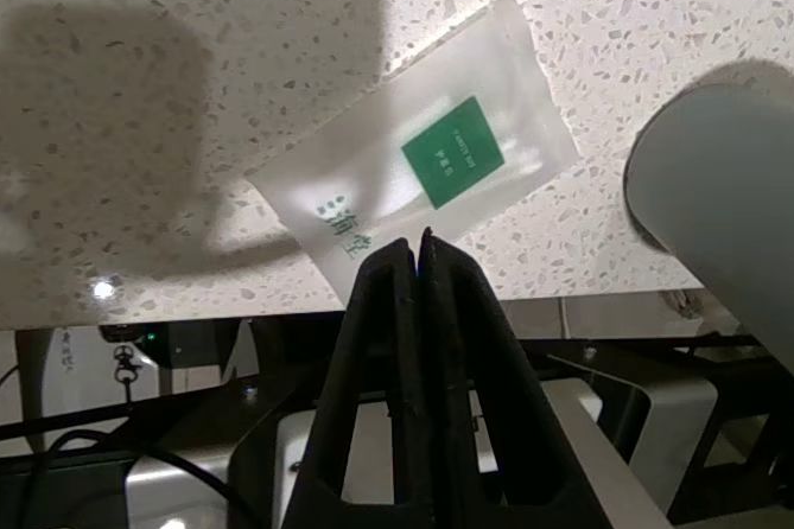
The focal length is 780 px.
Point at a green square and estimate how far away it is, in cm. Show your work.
Location: (455, 157)
Opposite edges: (418, 176), (489, 129)
Size in pixels = sqrt((489 - 418)^2 + (176 - 129)^2) = 85 px
Physical size ≈ 2.7 cm
Depth = focal length * physical size / size in pixels = 780 * 2.7 / 85 = 24.8 cm
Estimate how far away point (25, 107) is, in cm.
21.1
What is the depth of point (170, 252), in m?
0.248
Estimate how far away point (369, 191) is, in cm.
24.5
